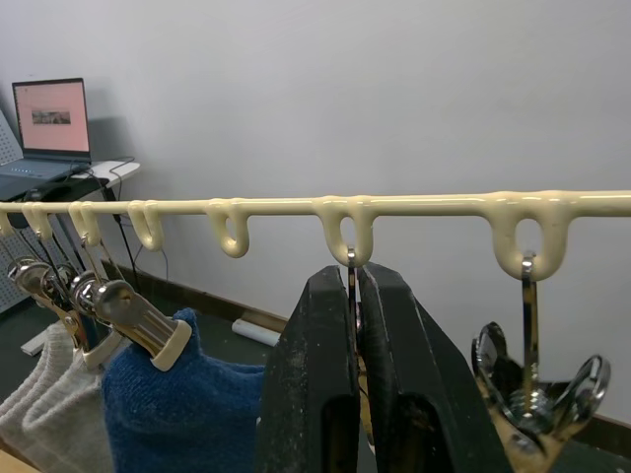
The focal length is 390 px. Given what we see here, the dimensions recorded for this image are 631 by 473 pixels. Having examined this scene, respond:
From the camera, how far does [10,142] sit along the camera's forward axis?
1.228 meters

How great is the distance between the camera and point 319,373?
2.45 inches

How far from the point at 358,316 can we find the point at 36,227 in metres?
0.144

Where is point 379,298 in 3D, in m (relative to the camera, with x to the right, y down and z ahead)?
(0.013, 0.013, 0.079)

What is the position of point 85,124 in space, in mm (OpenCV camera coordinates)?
(-598, -281, 993)

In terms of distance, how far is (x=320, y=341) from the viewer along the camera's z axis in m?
0.068

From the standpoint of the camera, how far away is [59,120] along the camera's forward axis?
101.9cm

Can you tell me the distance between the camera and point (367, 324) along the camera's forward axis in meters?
0.080

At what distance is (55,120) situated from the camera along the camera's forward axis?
102.5 centimetres

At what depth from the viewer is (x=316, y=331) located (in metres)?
0.070

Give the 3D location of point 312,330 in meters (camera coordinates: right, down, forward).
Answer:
(-0.001, 0.018, 0.071)

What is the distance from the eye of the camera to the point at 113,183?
0.930 m

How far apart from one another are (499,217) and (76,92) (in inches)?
45.70

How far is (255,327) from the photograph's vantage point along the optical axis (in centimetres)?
114.4

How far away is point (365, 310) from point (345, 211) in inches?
1.13
